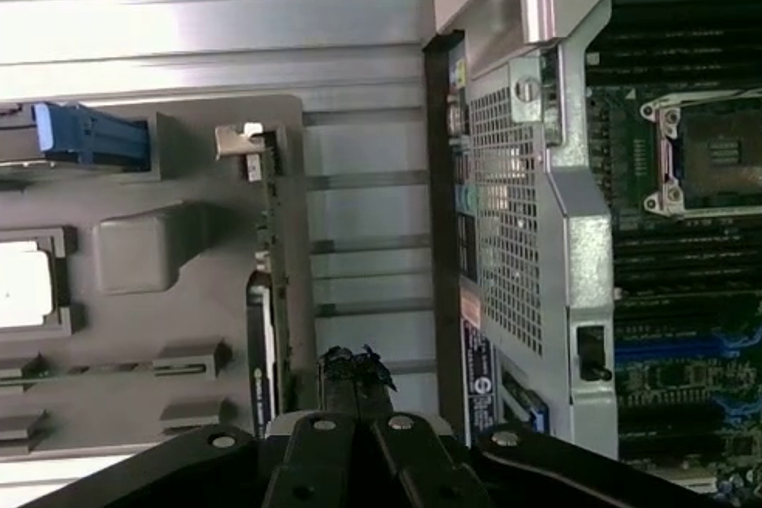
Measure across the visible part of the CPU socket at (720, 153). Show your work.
True size ≈ 7.5 cm
Edge pixels: (718, 91), (723, 215)
Apparent size = √((723 - 718)² + (215 - 91)²) = 124 px
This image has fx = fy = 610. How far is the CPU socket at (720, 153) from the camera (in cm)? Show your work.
Depth = focal length · true size / apparent size = 610 · 7.5 / 124 = 36.9 cm
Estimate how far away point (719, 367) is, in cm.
37.1
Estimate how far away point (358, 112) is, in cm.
37.8
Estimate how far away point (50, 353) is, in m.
0.37
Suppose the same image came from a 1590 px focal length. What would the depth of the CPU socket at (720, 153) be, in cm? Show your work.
Depth = focal length · true size / apparent size = 1590 · 7.5 / 124 = 96.2 cm
